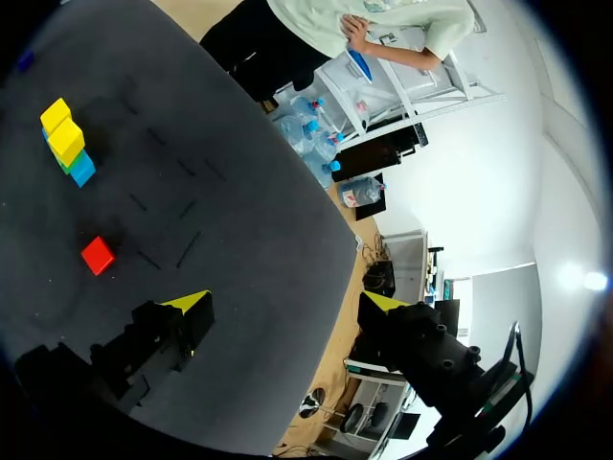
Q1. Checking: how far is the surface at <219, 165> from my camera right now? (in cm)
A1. The distance between the lens and the surface at <219, 165> is 29.2 cm.

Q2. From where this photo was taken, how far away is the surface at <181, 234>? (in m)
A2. The distance between the lens and the surface at <181, 234> is 0.237 m.

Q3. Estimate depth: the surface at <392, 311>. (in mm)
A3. The surface at <392, 311> has a depth from the camera of 74 mm.

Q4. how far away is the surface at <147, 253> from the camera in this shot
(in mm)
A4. From the lens, the surface at <147, 253> is about 199 mm away.

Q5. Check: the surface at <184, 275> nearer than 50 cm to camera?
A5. yes

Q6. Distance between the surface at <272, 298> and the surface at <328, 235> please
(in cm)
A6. The straight-line distance between the surface at <272, 298> and the surface at <328, 235> is 20.8 cm.

